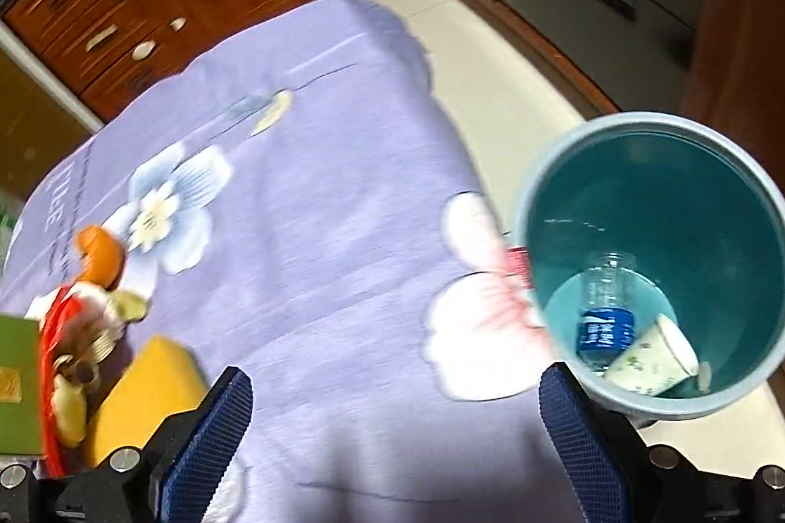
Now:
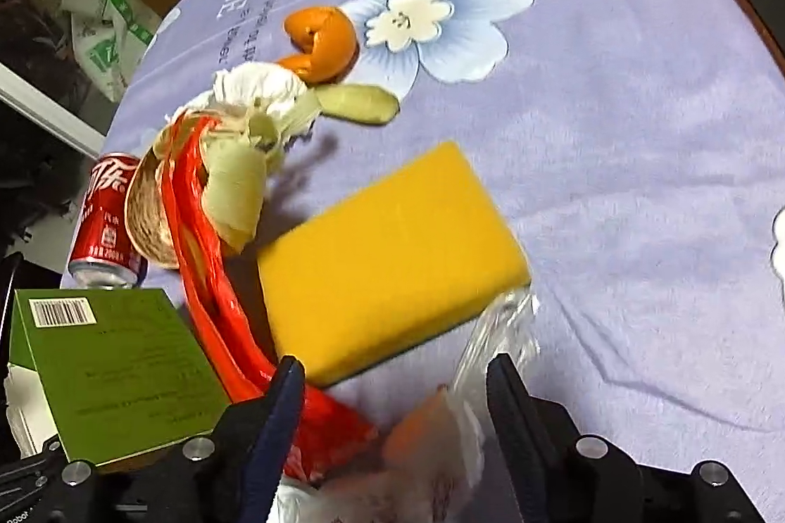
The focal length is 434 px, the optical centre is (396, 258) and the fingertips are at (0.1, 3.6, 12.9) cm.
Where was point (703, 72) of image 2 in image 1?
[358, 190]
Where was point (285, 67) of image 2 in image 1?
[76, 286]
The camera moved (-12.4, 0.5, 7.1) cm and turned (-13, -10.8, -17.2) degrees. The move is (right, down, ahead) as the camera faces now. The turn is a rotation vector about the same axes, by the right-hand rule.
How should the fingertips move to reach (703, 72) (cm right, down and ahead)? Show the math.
In image 1: (358, 190)
Lens distortion: too large to triangulate
Depth: about 18.1 cm
Right of the camera: about 17.2 cm
Down from the camera: about -10.5 cm
Offset = (right, down, depth) - fingertips = (17.2, -10.5, 18.1) - (0.1, 3.6, 12.9) = (17.1, -14.1, 5.2) cm
Between the fingers? no
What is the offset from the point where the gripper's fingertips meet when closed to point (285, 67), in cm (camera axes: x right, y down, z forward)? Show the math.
In image 1: (76, 286)
Lens distortion: too large to triangulate
Depth: about 25.8 cm
Right of the camera: about -7.3 cm
Down from the camera: about -12.5 cm
Offset = (right, down, depth) - fingertips = (-7.3, -12.5, 25.8) - (0.1, 3.6, 12.9) = (-7.4, -16.1, 12.9) cm
Between the fingers? no
